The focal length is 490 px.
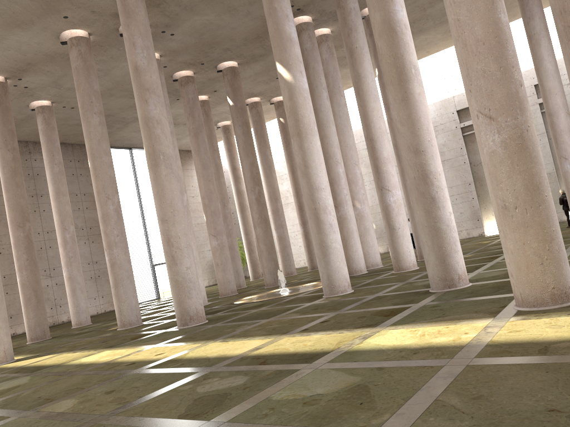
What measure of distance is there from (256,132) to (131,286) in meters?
14.3

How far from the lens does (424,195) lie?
10426 mm

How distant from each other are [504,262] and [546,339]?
8426 mm

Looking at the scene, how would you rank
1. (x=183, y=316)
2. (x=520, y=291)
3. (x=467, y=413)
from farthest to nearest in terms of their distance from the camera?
(x=183, y=316)
(x=520, y=291)
(x=467, y=413)

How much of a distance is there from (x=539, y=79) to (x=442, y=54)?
1030cm

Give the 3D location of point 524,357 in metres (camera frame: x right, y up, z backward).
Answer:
(2.36, -1.42, -4.87)

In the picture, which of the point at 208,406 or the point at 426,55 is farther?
the point at 426,55

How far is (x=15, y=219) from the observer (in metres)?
19.0

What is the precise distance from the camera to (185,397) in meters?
6.02

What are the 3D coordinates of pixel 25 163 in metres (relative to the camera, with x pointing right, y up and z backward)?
(-14.54, 2.83, -27.71)

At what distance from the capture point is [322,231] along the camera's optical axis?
44.7 ft

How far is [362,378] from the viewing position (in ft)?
17.3

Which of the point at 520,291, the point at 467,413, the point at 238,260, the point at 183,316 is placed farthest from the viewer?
the point at 238,260

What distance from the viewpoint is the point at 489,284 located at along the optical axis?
997 cm

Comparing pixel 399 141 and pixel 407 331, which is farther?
pixel 399 141

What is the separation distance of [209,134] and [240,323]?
647 inches

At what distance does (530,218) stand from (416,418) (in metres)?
4.06

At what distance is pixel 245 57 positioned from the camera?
2264 centimetres

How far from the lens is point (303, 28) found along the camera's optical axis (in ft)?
65.0

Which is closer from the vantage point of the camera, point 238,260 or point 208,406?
point 208,406

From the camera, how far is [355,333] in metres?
7.76

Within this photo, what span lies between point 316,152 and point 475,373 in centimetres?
974

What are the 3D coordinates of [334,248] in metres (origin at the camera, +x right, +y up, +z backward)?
(1.37, -0.96, -13.59)
